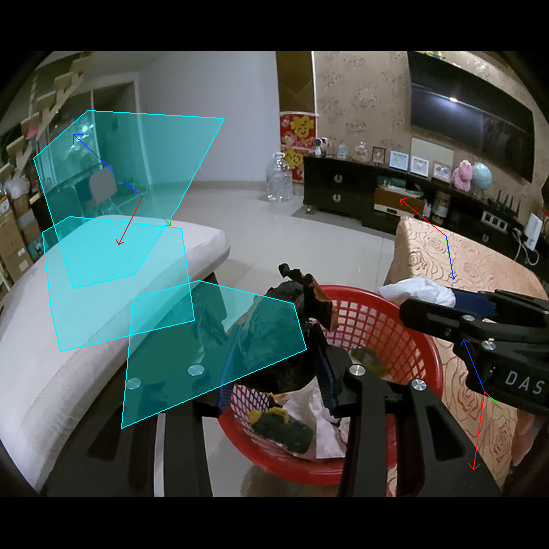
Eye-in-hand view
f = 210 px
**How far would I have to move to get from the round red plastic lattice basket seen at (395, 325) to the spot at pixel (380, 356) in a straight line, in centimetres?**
Best guess: 4.7 centimetres.

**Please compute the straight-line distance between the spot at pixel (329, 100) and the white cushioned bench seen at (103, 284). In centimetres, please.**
188.5 centimetres or so.

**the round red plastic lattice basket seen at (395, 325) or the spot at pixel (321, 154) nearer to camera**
Looks like the round red plastic lattice basket seen at (395, 325).

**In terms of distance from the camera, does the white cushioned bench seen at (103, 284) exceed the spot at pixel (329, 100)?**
nope

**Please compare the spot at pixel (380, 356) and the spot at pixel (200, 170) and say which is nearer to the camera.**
That's the spot at pixel (380, 356).

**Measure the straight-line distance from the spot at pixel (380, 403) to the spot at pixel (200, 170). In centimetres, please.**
~279.7 centimetres

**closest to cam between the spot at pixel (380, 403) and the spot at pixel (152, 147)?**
Going with the spot at pixel (380, 403).

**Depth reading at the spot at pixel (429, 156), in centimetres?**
Around 110.0 centimetres.

